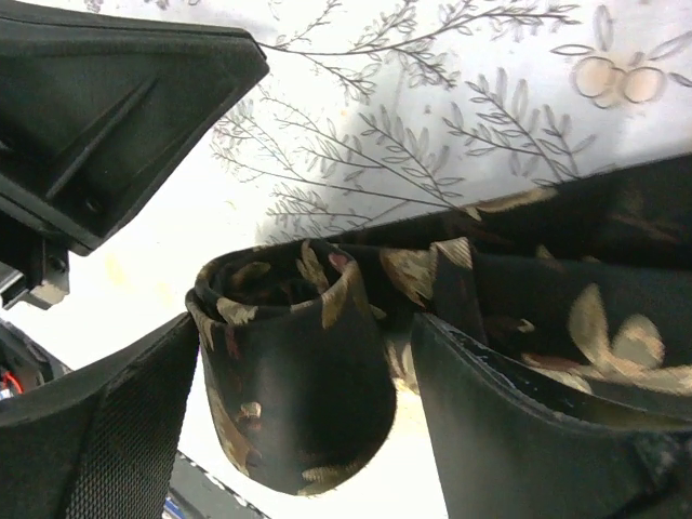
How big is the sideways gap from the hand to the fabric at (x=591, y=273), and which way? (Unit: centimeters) Close to 7.1 centimeters to the right.
